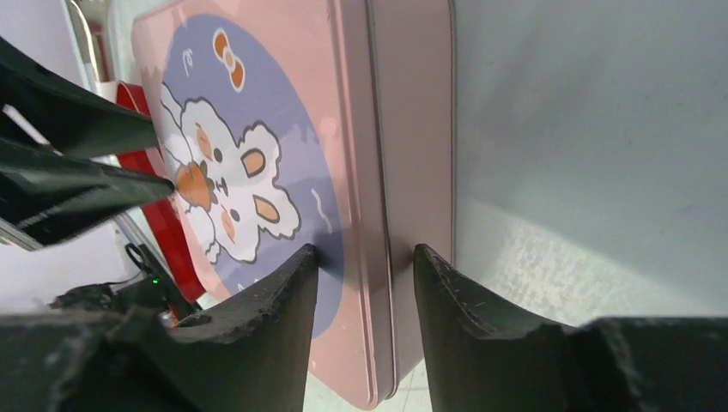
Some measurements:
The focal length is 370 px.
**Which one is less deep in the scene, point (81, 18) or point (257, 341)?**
point (257, 341)

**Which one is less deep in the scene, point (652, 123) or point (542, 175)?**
point (652, 123)

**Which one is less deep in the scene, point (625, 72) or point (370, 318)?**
point (625, 72)

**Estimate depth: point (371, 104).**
4.5 in

